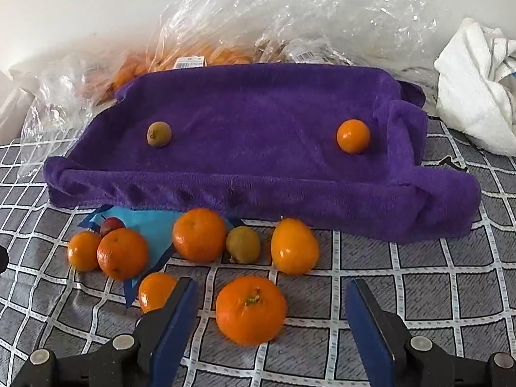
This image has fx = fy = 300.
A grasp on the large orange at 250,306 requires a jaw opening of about 4.0 centimetres.
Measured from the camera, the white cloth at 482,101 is 23.1 centimetres away.
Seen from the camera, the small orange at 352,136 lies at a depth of 25.1 centimetres.
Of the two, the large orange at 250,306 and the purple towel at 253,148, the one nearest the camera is the large orange.
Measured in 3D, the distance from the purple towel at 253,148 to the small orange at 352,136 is 9.4 centimetres.
